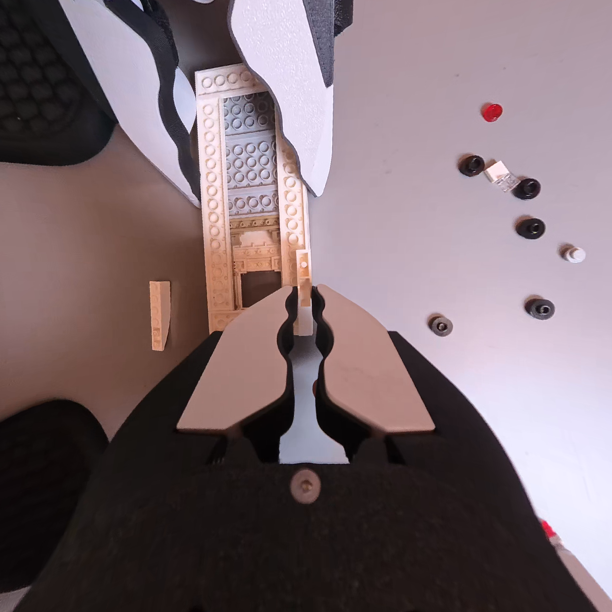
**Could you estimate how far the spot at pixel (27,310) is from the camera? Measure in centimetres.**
About 21.1 centimetres from the camera.

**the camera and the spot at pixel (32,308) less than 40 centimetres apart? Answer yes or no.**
yes

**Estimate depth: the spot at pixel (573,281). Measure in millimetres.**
134 millimetres, roughly.

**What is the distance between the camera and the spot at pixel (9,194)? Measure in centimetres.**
20.9 centimetres from the camera.

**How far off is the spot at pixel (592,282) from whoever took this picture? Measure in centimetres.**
Around 13.3 centimetres.

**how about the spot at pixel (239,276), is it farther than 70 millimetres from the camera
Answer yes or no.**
yes

